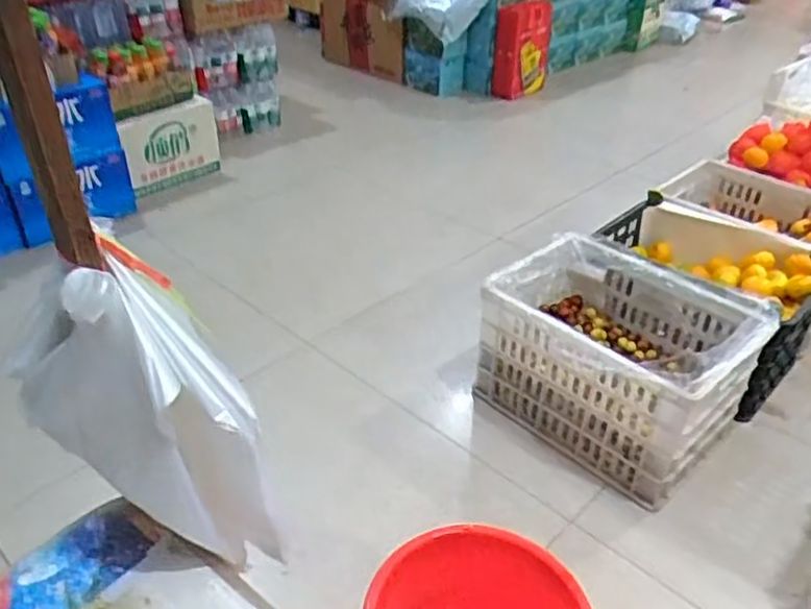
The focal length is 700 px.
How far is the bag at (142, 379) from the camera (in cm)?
65.2
